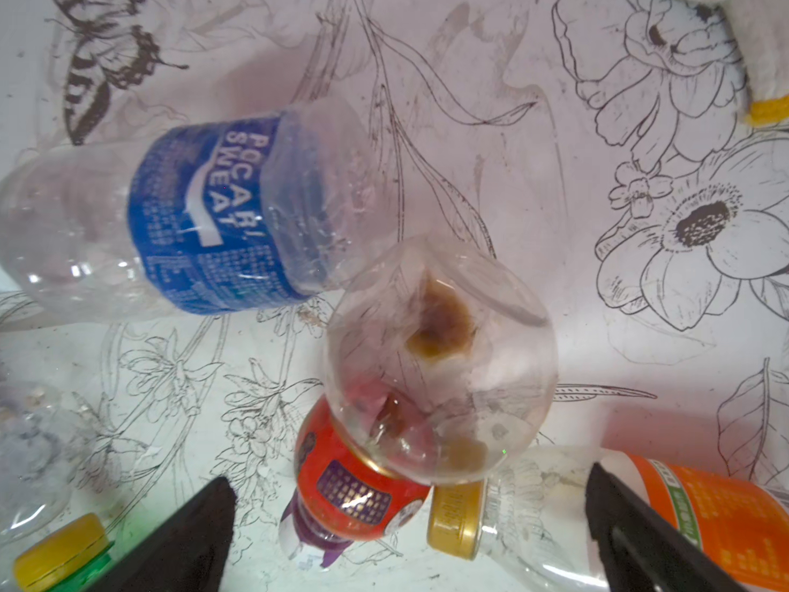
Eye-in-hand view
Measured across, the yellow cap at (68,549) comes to 1.9 centimeters.
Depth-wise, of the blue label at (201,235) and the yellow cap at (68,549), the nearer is the blue label.
